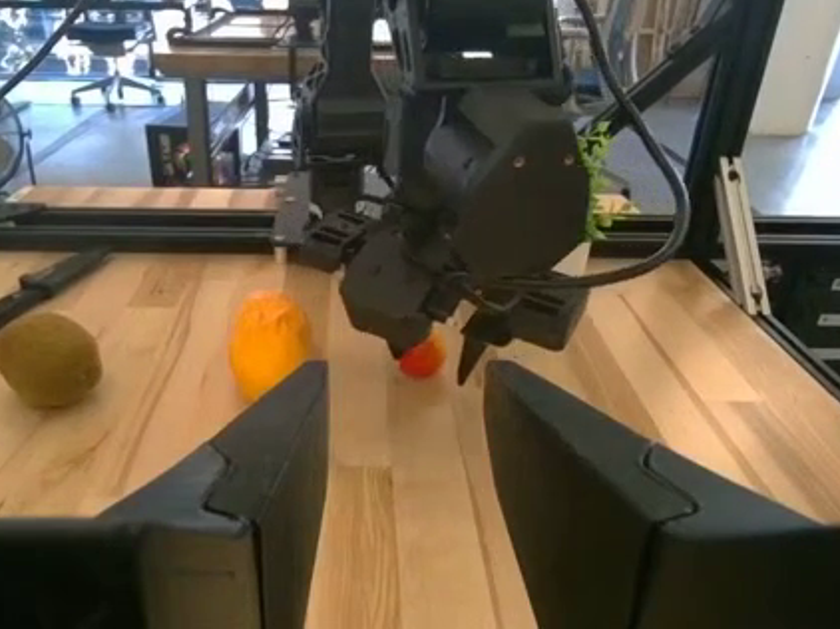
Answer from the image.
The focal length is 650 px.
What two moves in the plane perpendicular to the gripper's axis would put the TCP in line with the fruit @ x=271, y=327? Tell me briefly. The gripper should go 7.0 centimetres left and 12.6 centimetres down.
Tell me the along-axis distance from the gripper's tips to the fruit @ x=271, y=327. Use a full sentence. The remaining forward travel before the fingers are even with the fruit @ x=271, y=327 is 30.3 centimetres.
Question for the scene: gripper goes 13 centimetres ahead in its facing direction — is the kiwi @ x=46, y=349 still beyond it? Yep
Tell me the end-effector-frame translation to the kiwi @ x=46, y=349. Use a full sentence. Move the gripper 21.2 centimetres left, 13.0 centimetres down and 27.6 centimetres forward.
